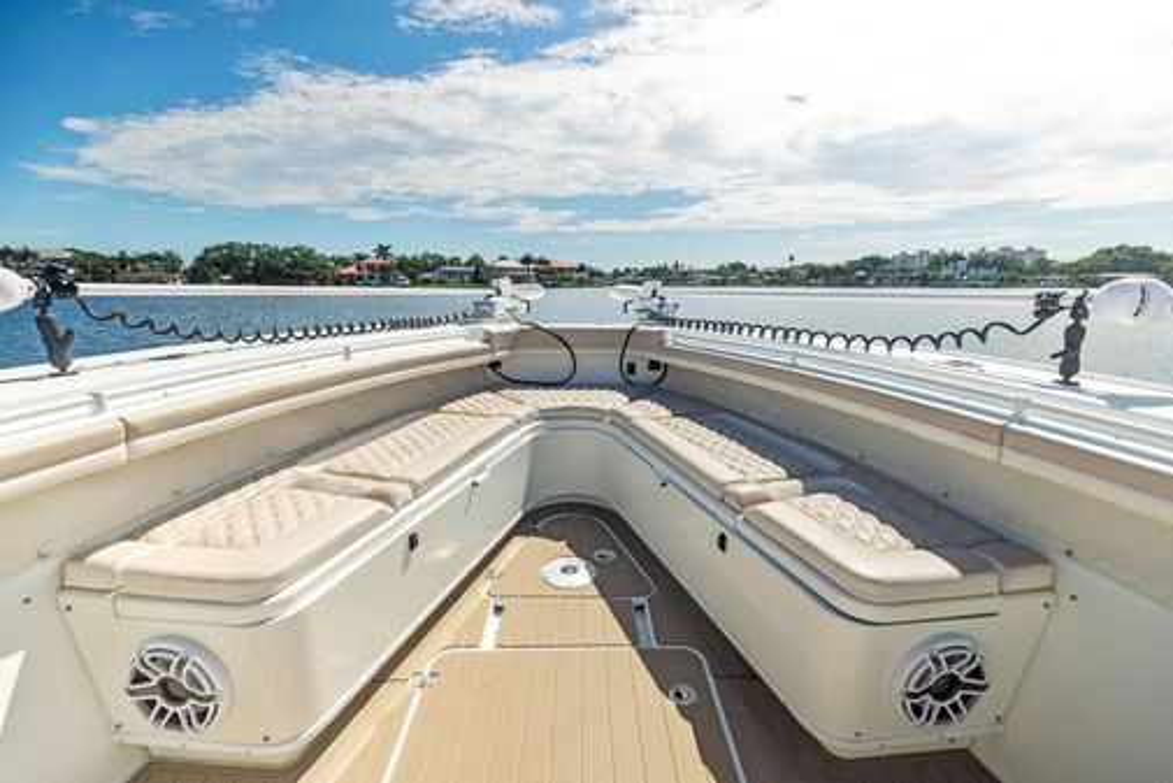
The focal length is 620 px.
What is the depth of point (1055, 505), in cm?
112.9
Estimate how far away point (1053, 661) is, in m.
1.091
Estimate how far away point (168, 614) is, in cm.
103.1
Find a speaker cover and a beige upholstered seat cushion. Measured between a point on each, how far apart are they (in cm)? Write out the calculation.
Speaker cover: at (177, 686), depth: about 110.5 cm
Beige upholstered seat cushion: at (231, 544), depth: about 114.1 cm
Offset in the image plane: about 25.5 cm
Depth offset = 114.1 - 110.5 = 3.6 cm
Distance = sqrt(offset in the image plane^2 + depth offset^2) = sqrt(25.5^2 + 3.6^2) = 25.8 cm
